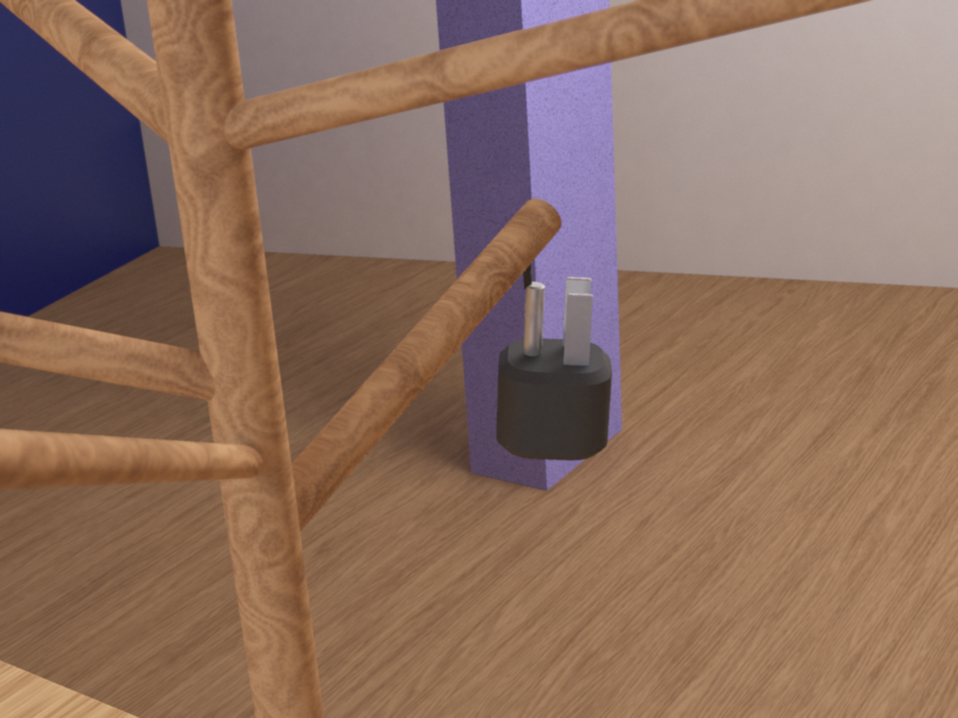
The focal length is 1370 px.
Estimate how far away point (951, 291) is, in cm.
340.1
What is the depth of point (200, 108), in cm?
24.3
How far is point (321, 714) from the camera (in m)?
0.30
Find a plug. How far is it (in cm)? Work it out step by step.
Position in the image: (555, 384)
Edge pixels: (498, 366), (611, 370)
Size in pixels = √((611 − 498)² + (370 − 366)²) = 113 px
Real size ≈ 2.8 cm
Depth = focal length × real size ÷ size in pixels = 1370 × 2.8 ÷ 113 = 33.9 cm
